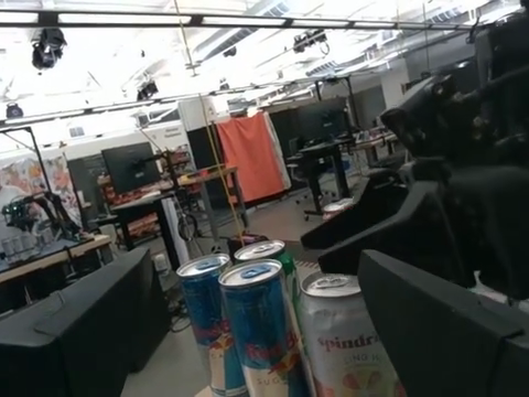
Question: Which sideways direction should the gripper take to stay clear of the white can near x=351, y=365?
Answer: Left.

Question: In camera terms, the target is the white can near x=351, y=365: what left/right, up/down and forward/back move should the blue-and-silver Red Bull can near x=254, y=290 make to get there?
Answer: Right 5.8 cm, then down 3.9 cm, then back 3.8 cm.

